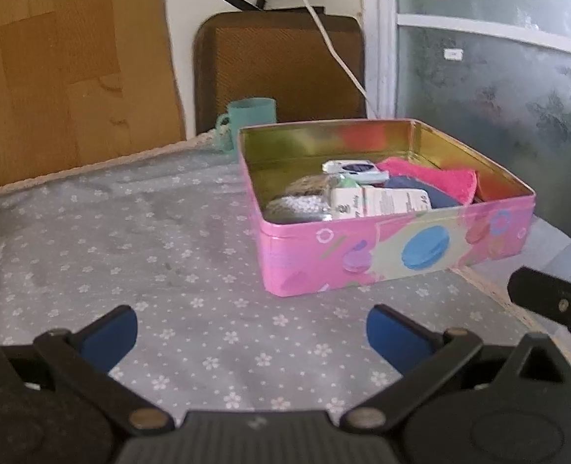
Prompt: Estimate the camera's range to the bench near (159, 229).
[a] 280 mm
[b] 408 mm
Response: [b] 408 mm

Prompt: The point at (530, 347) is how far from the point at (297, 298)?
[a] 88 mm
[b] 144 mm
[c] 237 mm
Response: [c] 237 mm

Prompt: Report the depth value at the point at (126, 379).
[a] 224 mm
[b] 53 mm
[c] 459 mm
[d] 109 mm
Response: [a] 224 mm

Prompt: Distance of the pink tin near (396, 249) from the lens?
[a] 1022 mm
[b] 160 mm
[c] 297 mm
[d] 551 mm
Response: [c] 297 mm

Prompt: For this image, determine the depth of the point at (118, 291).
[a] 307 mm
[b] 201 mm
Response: [a] 307 mm

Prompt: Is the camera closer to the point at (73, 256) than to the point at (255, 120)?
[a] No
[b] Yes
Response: [b] Yes

